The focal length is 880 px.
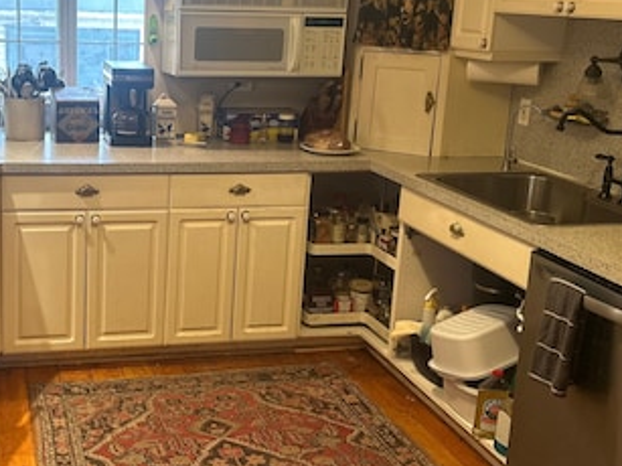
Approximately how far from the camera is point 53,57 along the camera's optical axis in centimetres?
463

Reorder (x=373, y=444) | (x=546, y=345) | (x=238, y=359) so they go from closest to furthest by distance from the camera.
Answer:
(x=546, y=345) < (x=373, y=444) < (x=238, y=359)

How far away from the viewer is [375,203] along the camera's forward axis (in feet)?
13.5

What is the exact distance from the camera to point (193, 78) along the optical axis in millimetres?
3978

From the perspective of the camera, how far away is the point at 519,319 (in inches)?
117

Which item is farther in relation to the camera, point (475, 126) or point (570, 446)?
point (475, 126)

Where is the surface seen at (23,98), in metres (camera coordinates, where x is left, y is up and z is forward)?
(1.21, 0.57, 3.58)

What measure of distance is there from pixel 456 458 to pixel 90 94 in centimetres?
213

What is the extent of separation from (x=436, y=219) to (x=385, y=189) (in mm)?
699

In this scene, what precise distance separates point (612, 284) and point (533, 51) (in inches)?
53.4

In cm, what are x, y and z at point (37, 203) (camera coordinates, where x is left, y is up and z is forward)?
(105, 11, 329)

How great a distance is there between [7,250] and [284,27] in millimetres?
1472

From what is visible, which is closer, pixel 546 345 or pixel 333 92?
pixel 546 345

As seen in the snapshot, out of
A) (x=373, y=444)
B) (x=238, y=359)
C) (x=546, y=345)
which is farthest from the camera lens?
(x=238, y=359)

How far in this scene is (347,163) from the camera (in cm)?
372

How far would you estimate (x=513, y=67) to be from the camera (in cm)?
358

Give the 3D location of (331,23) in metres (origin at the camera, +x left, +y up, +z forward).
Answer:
(-0.08, 0.89, 3.76)

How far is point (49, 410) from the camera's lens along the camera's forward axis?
10.5 ft

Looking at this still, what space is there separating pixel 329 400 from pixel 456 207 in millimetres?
921

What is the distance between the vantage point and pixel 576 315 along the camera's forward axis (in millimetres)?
2471

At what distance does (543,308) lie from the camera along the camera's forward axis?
2.60m

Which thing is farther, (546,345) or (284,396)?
(284,396)

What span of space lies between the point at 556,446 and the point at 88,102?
2262 millimetres
